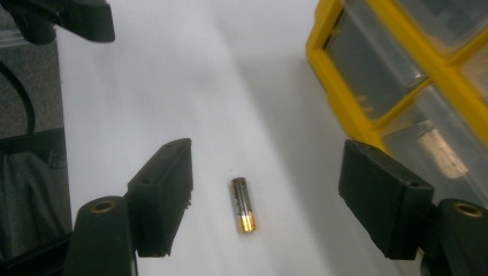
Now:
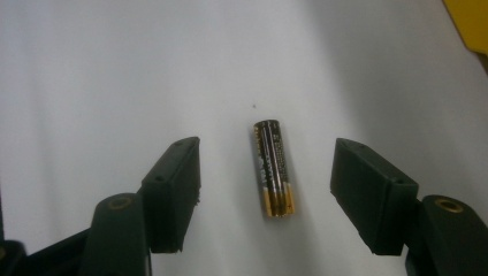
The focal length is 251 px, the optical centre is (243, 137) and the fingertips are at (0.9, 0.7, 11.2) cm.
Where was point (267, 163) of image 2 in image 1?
[239, 201]
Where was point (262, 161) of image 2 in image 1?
[236, 201]
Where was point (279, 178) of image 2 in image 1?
[246, 210]
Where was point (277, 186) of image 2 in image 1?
[246, 214]
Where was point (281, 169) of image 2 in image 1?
[247, 204]
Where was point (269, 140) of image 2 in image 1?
[240, 189]
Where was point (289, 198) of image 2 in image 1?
[253, 221]
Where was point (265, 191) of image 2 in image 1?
[238, 218]
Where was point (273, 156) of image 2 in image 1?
[242, 198]
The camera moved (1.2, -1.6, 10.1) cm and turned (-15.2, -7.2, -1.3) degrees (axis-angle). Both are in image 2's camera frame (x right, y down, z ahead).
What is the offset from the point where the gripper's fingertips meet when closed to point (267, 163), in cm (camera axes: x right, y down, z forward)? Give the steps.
Same point in image 1: (239, 201)
Lens distortion: small
With the camera's turn undone = (239, 201) rotated by (15.2, 7.2, 1.3) degrees = (270, 133)
Disparity in y = 133 - 163 = -30 px
Pixels from centre = 133 - 137 = -4 px
Depth = (focal length * move down - pixels from centre * move ahead) / disparity = (251 * (-1.6) - (-4) * 10.1) / (-30) = (-401.6 - (-40.4)) / (-30) = -361.2 / (-30) = 12.0 cm
Right of the camera = (x - centre x) * depth / focal length = (267 - 243) * 12.0 / 251 = 1.1 cm
Down from the camera = (y - centre y) * depth / focal length = (163 - 137) * 12.0 / 251 = 1.2 cm
From the fingertips = (right, down, depth) - fingertips = (1.1, 1.2, 12.0) - (0.9, 0.7, 11.2) = (0.2, 0.5, 0.8) cm
Would the fingertips close on that exact spot? maybe
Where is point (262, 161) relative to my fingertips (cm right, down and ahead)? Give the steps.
Same point in image 1: (236, 201)
Lens distortion: small
With the camera's turn undone = (236, 201) rotated by (15.2, 7.2, 1.3) degrees = (267, 133)
Disparity in y = 133 - 161 = -28 px
Pixels from centre = 133 - 137 = -4 px
Depth = (focal length * move down - pixels from centre * move ahead) / disparity = (251 * (-1.6) - (-4) * 10.1) / (-28) = (-401.6 - (-40.4)) / (-28) = -361.2 / (-28) = 12.9 cm
Right of the camera = (x - centre x) * depth / focal length = (262 - 243) * 12.9 / 251 = 1.0 cm
Down from the camera = (y - centre y) * depth / focal length = (161 - 137) * 12.9 / 251 = 1.2 cm
From the fingertips = (right, down, depth) - fingertips = (1.0, 1.2, 12.9) - (0.9, 0.7, 11.2) = (0.1, 0.5, 1.7) cm
Would the fingertips close on that exact spot? maybe
